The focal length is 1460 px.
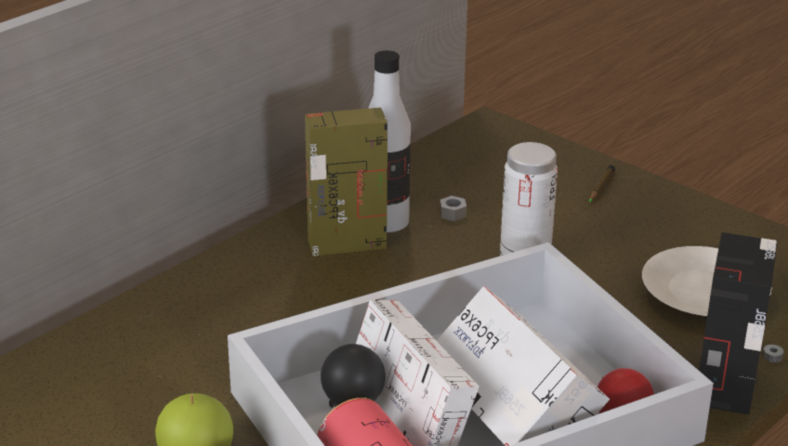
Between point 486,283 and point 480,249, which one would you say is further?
point 480,249

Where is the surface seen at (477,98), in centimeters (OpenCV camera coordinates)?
(20.8, -31.0, 365.5)

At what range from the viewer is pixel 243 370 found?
4.947 ft

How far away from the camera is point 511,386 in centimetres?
145.2

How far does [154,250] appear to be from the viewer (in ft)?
5.948

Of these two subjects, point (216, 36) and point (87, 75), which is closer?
point (87, 75)

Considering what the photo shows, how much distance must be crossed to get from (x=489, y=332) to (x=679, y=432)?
0.217 m

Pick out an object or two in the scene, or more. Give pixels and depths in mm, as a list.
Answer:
- box (737,319): 1488 mm

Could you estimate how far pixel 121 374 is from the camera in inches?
62.71

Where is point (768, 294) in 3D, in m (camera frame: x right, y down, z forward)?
(0.374, 0.071, 1.463)

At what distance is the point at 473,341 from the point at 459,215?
15.26 inches

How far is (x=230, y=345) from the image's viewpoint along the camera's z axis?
5.011 ft

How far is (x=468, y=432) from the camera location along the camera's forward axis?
1510 millimetres

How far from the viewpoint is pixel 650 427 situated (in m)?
1.452

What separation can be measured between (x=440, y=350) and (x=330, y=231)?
1.160 feet

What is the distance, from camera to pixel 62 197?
166.8cm

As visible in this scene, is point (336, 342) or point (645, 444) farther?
point (336, 342)

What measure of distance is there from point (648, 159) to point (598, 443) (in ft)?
6.696
